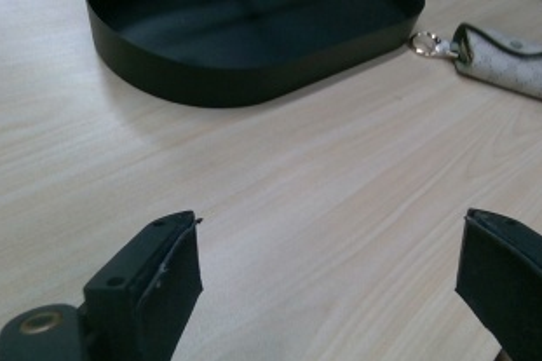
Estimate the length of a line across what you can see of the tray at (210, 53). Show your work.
True span ~ 21.3 cm
Opposite edges: (98, 54), (382, 54)
Span in the image = 382 - 98 = 284 px
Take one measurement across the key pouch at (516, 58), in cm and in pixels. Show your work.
True span ~ 4.5 cm
Opposite edges: (508, 87), (522, 40)
Span in the image = sqrt((522 - 508)**2 + (87 - 40)**2) = 49 px
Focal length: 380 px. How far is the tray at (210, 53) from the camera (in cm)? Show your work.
Depth = focal length * true span / span in the image = 380 * 21.3 / 284 = 28.5 cm
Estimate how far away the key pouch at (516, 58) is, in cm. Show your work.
Depth = focal length * true span / span in the image = 380 * 4.5 / 49 = 34.9 cm
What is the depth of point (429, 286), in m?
0.194
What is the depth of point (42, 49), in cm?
23.0
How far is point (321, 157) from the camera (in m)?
0.231
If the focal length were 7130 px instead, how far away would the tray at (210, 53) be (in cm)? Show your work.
Depth = focal length * true span / span in the image = 7130 * 21.3 / 284 = 534.8 cm
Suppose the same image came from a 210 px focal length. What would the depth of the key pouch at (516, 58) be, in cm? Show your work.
Depth = focal length * true span / span in the image = 210 * 4.5 / 49 = 19.3 cm
